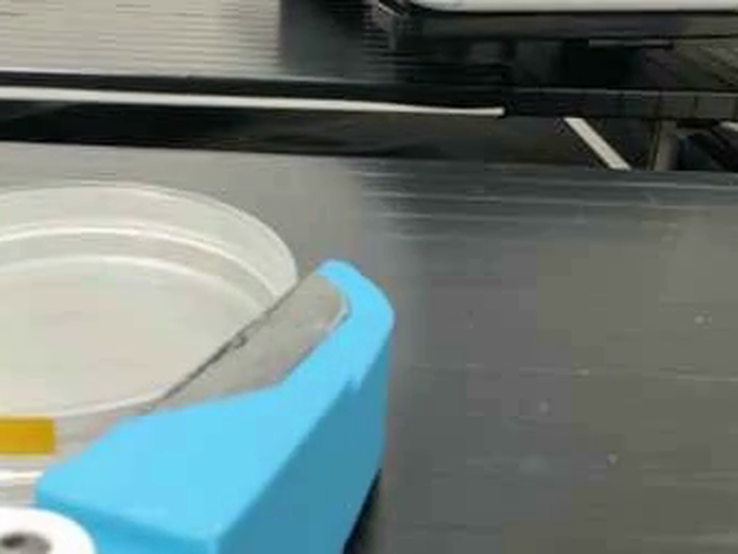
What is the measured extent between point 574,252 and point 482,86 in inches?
6.63

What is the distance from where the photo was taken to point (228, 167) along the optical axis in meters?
0.302

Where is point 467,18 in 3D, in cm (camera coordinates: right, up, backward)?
(3.6, 9.5, -36.0)

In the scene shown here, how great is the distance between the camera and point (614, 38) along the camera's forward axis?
1.274 ft

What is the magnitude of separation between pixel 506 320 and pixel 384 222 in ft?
0.189

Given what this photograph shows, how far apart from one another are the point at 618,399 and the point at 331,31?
32.7 cm

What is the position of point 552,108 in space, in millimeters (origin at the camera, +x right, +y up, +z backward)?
(76, 70, -410)

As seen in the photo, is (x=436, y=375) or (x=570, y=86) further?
(x=570, y=86)

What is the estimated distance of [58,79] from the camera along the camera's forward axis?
1.262 feet

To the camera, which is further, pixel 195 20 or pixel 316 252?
pixel 195 20

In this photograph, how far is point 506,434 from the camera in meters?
0.184

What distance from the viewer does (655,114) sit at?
0.415 m

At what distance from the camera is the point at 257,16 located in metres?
0.503

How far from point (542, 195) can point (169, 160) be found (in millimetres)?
115

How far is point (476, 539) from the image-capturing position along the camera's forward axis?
15.8 cm

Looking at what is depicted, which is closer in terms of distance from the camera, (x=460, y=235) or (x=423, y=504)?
(x=423, y=504)

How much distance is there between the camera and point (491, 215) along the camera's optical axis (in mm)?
277
